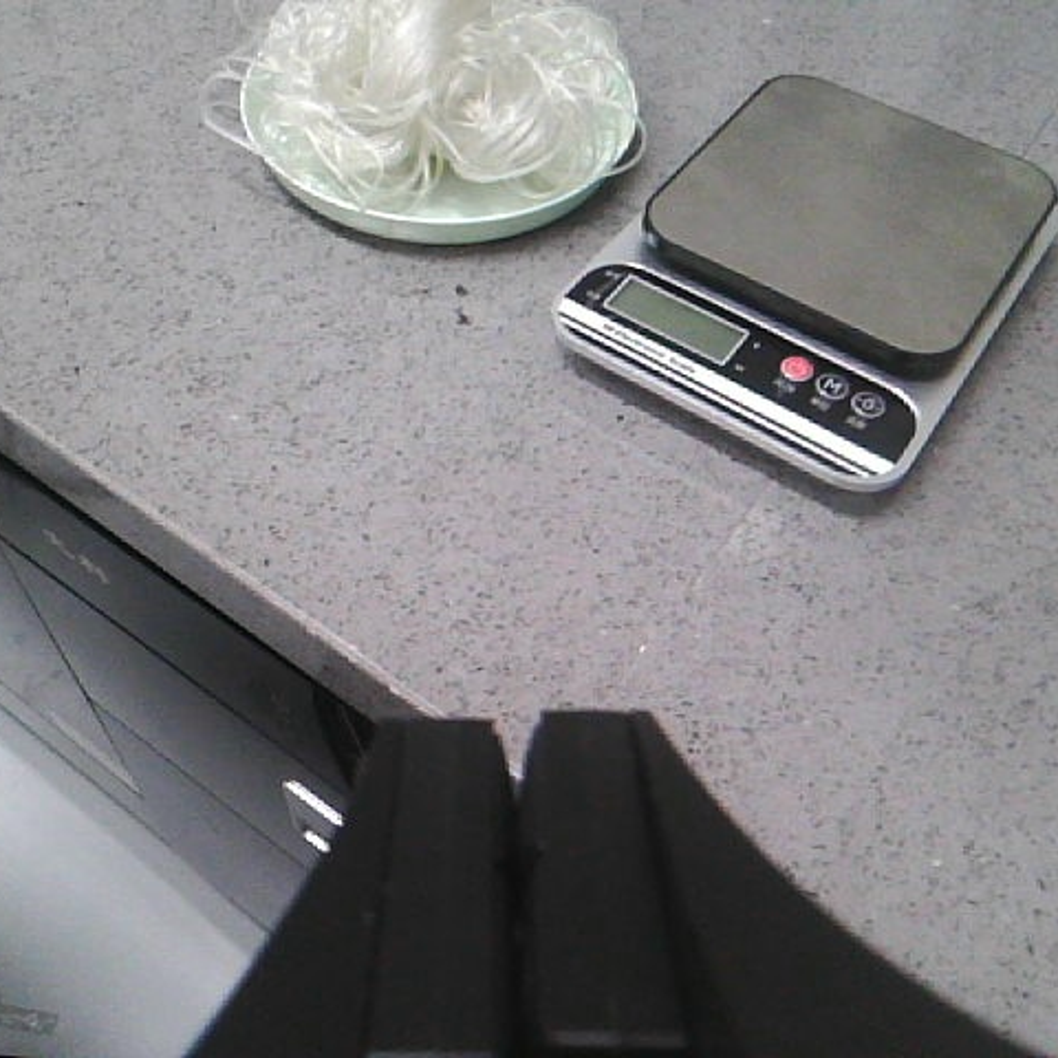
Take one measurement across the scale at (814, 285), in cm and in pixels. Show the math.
True size ≈ 14.0 cm
Opposite edges: (666, 183), (980, 354)
Size in pixels = √((980 − 666)² + (354 − 183)²) = 358 px
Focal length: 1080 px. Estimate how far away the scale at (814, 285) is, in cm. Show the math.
Depth = focal length × true size ÷ size in pixels = 1080 × 14.0 ÷ 358 = 42.2 cm
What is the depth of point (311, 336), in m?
0.440
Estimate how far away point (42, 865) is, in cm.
114.6
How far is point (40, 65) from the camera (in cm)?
54.4
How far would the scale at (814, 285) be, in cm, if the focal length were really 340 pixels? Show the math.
Depth = focal length × true size ÷ size in pixels = 340 × 14.0 ÷ 358 = 13.3 cm
